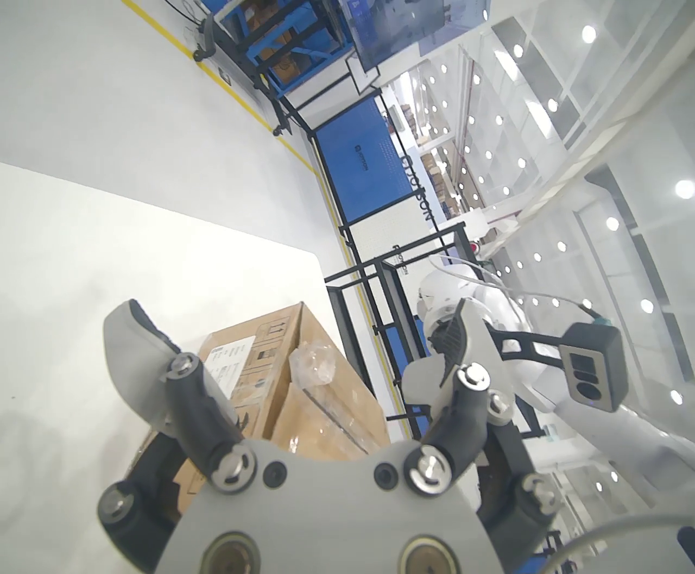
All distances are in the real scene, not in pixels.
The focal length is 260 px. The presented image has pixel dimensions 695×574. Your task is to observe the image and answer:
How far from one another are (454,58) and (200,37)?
3738mm

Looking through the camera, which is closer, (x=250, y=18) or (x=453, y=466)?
(x=453, y=466)

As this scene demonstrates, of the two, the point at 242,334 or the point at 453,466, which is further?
the point at 242,334

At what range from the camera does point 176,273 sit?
14.28 inches

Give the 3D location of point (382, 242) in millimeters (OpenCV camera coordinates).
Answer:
(611, -598, 3155)

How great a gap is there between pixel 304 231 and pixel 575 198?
4282mm

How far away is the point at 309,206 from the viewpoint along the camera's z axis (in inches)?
105.68

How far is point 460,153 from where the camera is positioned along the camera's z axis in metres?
4.491

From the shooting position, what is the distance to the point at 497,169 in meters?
4.360

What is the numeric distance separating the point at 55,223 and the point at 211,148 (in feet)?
5.256

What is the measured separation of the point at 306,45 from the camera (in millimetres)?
2411

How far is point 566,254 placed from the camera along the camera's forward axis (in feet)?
13.044

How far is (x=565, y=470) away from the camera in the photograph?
3.519m

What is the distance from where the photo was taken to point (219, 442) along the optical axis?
6.3 centimetres

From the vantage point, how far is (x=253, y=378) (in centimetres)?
26.1

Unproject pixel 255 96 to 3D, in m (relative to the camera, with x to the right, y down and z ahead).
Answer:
(-0.728, -1.851, 2.393)

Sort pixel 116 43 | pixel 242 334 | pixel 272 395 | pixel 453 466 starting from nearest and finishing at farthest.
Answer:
pixel 453 466 → pixel 272 395 → pixel 242 334 → pixel 116 43

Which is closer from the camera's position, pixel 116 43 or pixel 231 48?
pixel 116 43

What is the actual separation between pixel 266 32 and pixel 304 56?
0.694m

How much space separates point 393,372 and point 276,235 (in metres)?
2.098

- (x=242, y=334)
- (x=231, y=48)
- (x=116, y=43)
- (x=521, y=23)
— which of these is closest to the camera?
(x=242, y=334)

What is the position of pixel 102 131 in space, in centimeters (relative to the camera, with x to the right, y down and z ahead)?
(-90.3, -63.1, 95.1)

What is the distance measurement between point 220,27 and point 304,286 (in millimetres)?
2469
